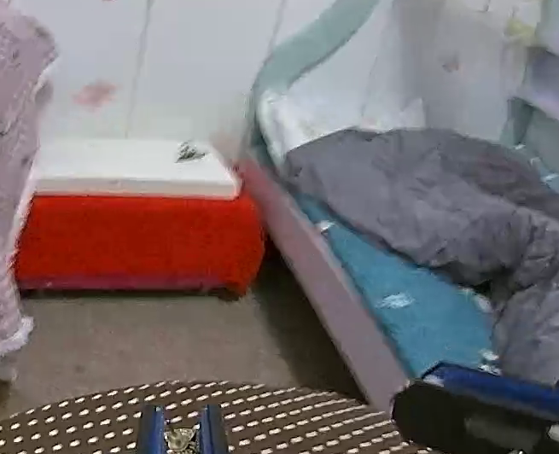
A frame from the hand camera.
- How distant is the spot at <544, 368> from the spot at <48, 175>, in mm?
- Close to 1191 mm.
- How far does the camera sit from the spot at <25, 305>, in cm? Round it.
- Around 134 cm.
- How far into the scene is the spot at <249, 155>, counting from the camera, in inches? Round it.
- Approximately 66 in.
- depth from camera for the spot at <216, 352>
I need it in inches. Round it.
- 55 in, roughly.
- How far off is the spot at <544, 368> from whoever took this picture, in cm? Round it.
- Looks like 80 cm.
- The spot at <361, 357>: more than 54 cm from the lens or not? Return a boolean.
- true
